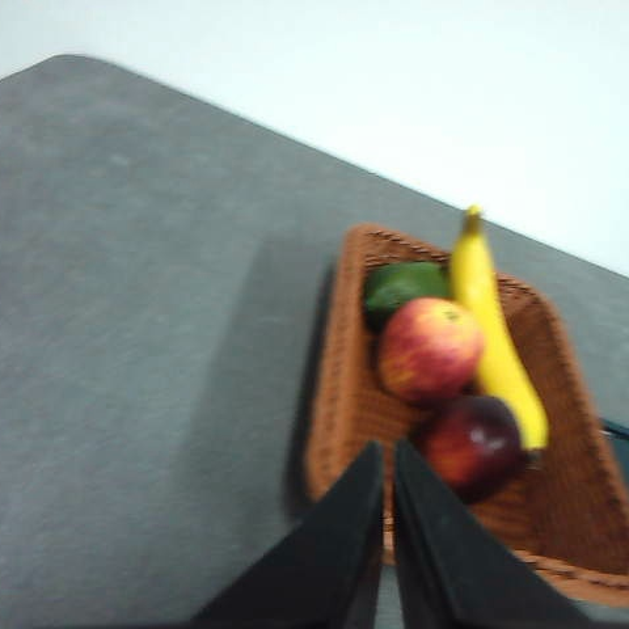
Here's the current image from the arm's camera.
fingertip advance needed to reach the red-orange fruit @ x=430, y=346	243 mm
the plum L/R of the fingertips	Right
the wicker basket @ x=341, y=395 L/R of the fingertips	Left
the plum offset from fingertips along pointing direction	179 mm
the green fruit @ x=404, y=290 sideways distance from gripper	Right 10 mm
fingertip advance needed to reach the wicker basket	176 mm
